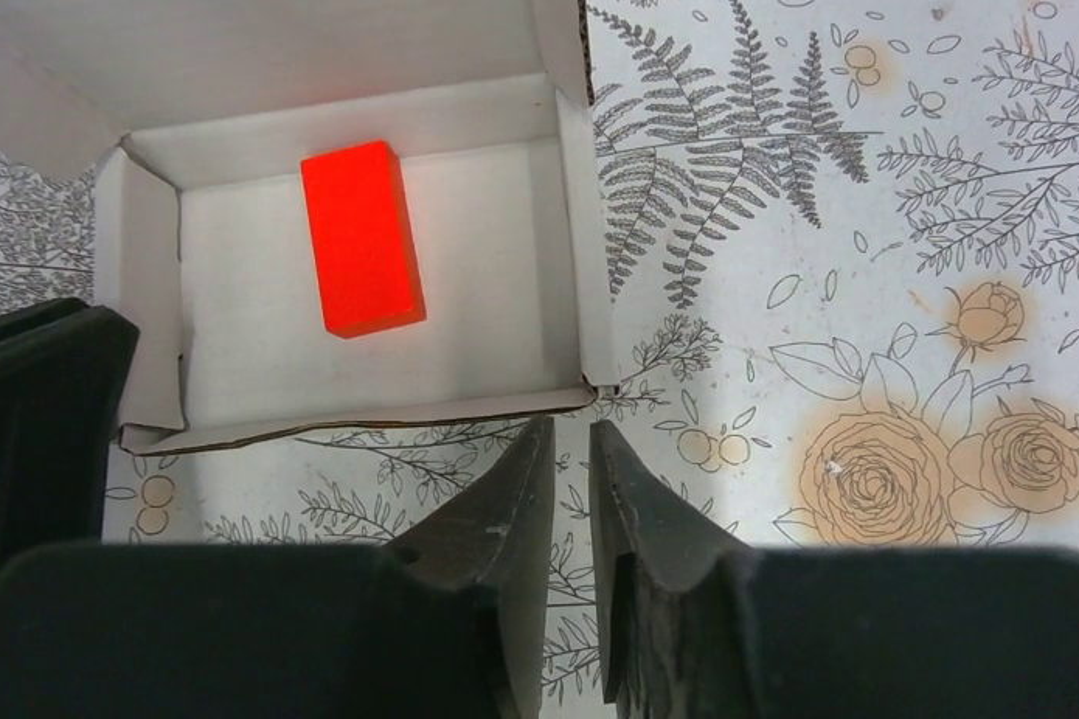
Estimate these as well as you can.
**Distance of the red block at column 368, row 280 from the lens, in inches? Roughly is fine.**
7 inches.

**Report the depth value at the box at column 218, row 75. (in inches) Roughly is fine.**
6 inches.

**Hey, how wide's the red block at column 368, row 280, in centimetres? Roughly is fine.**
3 centimetres.

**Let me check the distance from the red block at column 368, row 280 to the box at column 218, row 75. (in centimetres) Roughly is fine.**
6 centimetres.

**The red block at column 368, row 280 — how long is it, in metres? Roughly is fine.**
0.05 metres.

